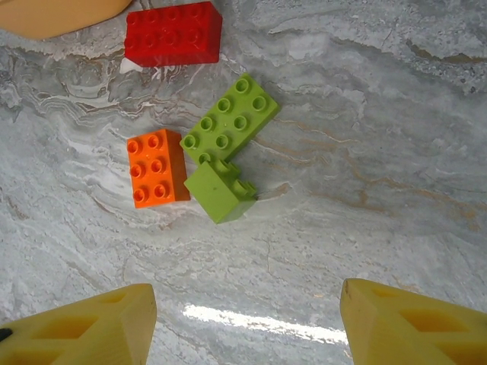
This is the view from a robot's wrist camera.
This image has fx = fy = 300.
[request] Please indicate whether the robot's gripper is to the left or right of the orange brick at pixel <156, 155> in the image. Return JSON.
[reply] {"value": "right"}
[request] To place the long lime green brick at pixel <233, 121> at the orange brick at pixel <156, 155>, which direction across the image would it travel, left or right? Return JSON.
[reply] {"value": "left"}
[request] Does forward motion of 5 cm put the gripper's fingertips on the far side of the point level with the orange brick at pixel <156, 155>? Return JSON.
[reply] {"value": false}
[request] To narrow the gap to the long lime green brick at pixel <233, 121>, which vertical direction should the gripper move in the picture? Return JSON.
[reply] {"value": "up"}
